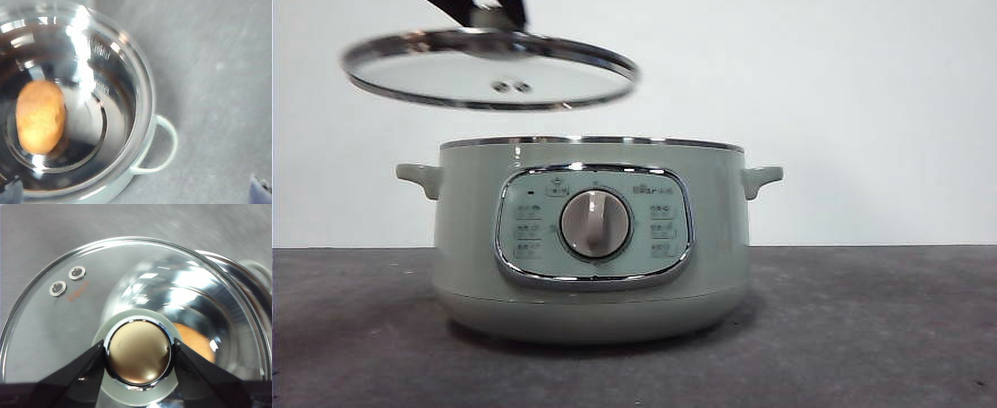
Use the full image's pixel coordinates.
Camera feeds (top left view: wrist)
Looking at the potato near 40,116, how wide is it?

That'd be about 0.056m.

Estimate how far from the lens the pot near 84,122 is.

Looks like 0.474m.

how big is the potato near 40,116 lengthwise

Somewhere around 0.090m.

